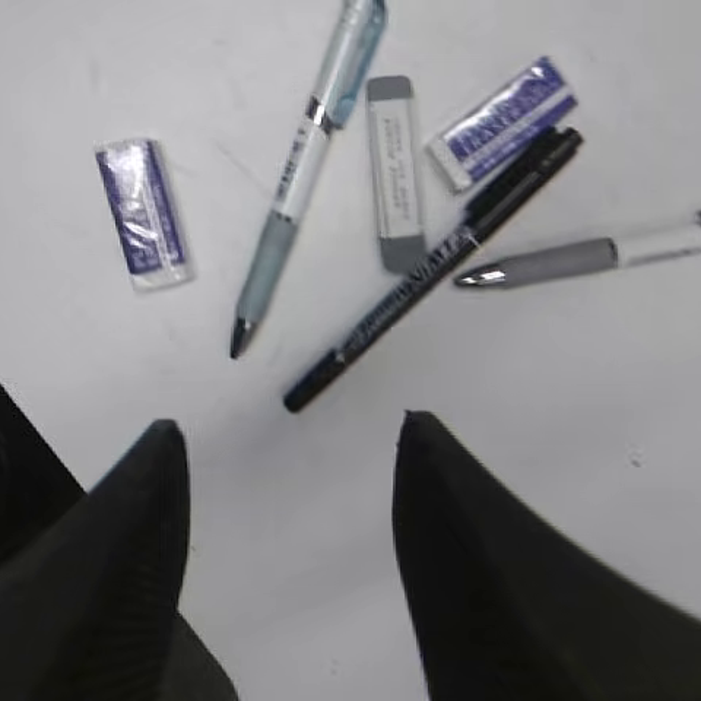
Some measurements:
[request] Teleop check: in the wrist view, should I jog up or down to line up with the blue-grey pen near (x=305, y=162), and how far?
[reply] up: 2.2 cm
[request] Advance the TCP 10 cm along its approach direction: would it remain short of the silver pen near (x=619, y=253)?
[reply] yep
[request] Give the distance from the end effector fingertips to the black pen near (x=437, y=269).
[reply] about 14.2 cm
